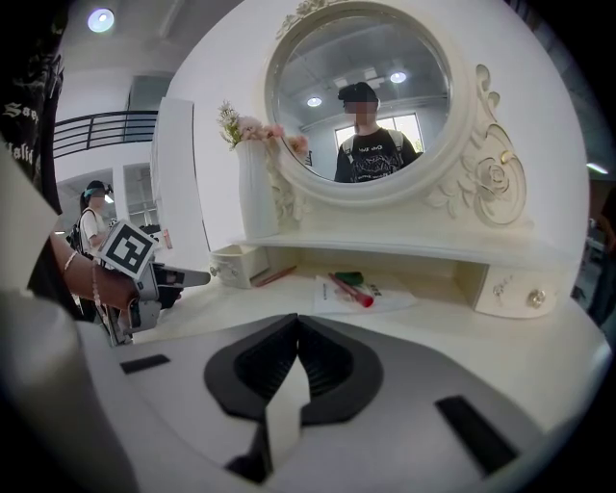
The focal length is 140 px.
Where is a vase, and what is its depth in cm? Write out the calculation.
Position in the image: (257, 206)
Endpoints: (239, 191), (271, 186)
Apparent size = sqrt((271 - 239)^2 + (191 - 186)^2) = 32 px
Physical size ≈ 7.5 cm
Depth = focal length * physical size / apparent size = 140 * 7.5 / 32 = 32.8 cm
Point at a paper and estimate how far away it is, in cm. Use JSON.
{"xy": [388, 292], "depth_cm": 21.6}
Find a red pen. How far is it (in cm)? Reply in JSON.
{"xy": [364, 300], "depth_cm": 19.6}
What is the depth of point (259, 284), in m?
0.302
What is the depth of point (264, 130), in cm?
28.8
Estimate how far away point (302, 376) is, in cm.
11.3
